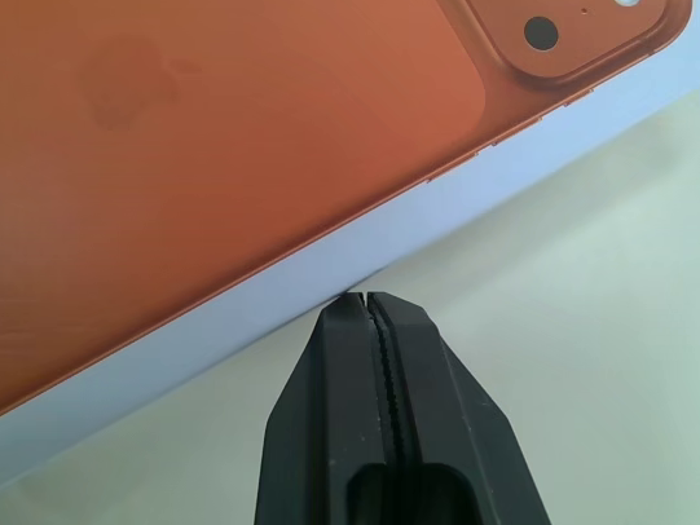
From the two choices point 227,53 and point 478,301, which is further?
point 478,301

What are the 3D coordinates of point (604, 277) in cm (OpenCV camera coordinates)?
(6.6, 0.4, 13.6)

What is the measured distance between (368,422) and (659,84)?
0.082 meters

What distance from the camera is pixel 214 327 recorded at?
3.27 inches

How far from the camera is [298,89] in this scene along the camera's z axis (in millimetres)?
94

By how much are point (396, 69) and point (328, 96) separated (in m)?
0.014

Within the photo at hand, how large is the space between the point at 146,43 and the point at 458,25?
58mm

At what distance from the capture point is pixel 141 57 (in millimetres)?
91

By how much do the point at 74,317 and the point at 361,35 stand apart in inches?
2.89

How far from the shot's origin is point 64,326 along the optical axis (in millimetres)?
88

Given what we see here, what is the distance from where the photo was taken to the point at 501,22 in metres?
0.100

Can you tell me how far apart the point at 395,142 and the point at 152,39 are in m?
0.048

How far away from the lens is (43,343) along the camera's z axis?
8.7cm

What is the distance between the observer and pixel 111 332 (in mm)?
89

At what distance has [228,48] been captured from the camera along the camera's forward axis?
0.092 meters

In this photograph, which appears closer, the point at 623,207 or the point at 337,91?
the point at 337,91

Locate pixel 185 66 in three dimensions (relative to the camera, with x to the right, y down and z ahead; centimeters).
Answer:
(-3.0, -3.6, 9.2)

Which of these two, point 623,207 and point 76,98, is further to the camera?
point 623,207

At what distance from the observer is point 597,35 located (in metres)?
0.099

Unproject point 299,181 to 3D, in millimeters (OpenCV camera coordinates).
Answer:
(-9, -15, 94)

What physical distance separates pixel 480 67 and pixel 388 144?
0.077 ft
